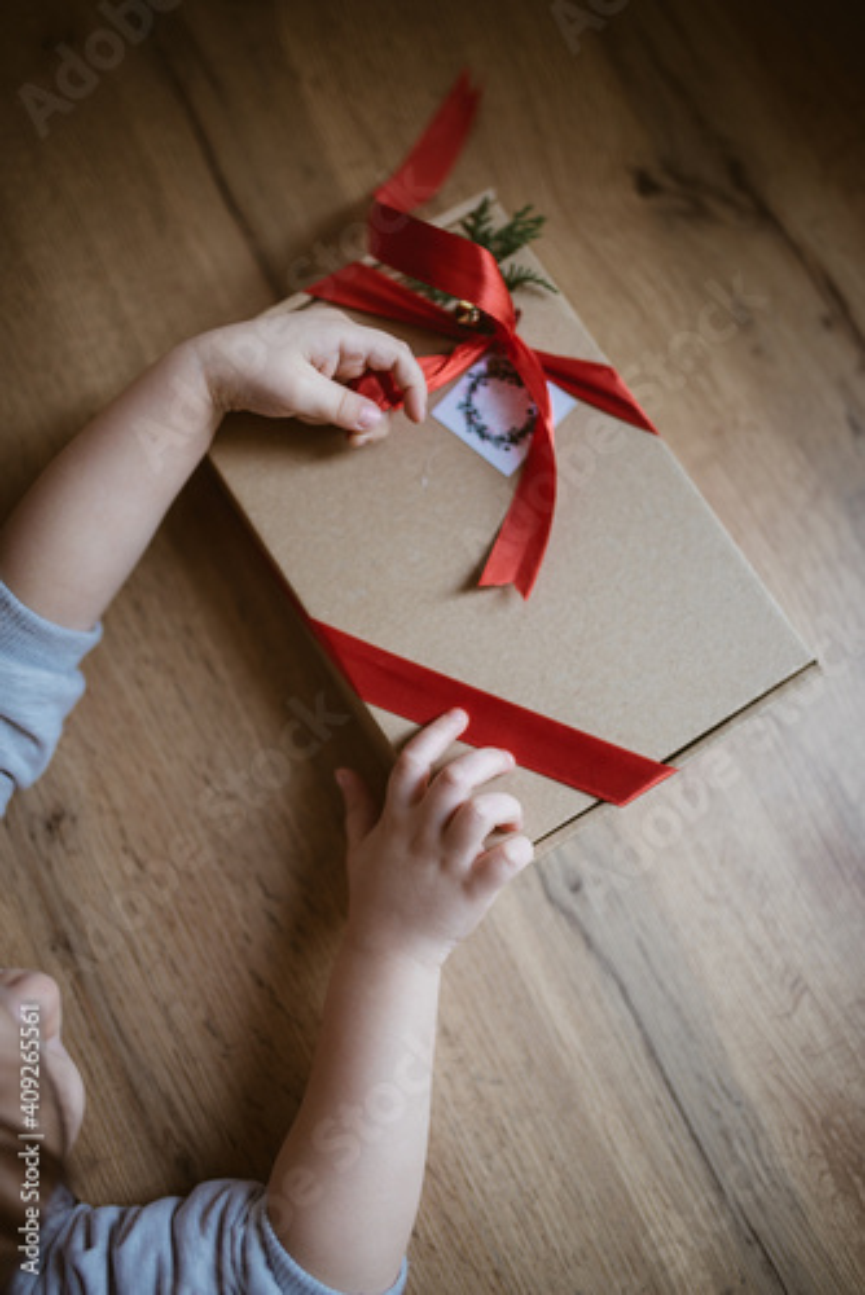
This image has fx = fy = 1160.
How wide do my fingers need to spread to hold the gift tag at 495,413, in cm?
4.2 centimeters.

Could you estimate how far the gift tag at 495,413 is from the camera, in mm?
475 millimeters.

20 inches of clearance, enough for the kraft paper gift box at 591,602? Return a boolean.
True

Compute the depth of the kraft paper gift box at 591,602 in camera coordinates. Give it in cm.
46.1 centimeters.

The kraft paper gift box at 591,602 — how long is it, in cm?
24.3 centimeters.

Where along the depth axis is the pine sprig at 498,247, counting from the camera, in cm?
48.8 centimeters.

